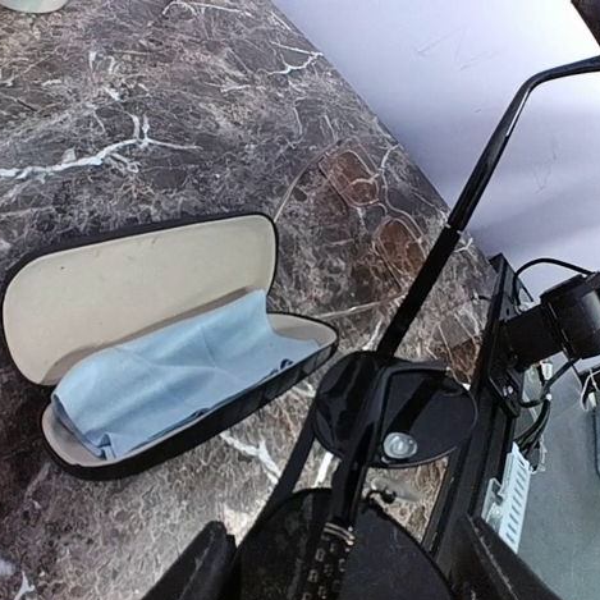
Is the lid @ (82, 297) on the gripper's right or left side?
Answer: left
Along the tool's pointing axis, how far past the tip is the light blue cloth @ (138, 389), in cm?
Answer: 7.5 cm
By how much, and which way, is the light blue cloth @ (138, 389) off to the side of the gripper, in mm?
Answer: left: 84 mm
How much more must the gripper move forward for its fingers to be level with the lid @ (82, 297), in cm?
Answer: 8.9 cm
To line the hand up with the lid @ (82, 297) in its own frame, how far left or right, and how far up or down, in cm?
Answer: left: 11.0 cm; up: 2.5 cm
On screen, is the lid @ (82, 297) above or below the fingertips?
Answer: above
